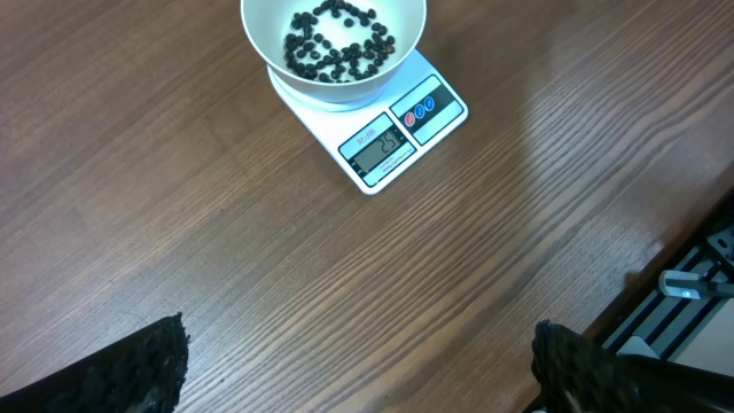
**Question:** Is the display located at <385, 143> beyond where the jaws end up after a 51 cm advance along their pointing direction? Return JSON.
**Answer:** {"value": false}

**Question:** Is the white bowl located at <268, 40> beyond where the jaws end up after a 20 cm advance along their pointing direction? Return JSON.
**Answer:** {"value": true}

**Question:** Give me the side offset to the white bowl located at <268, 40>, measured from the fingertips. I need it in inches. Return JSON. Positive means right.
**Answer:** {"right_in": -3.8}

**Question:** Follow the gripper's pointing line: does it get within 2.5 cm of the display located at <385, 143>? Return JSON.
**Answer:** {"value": false}

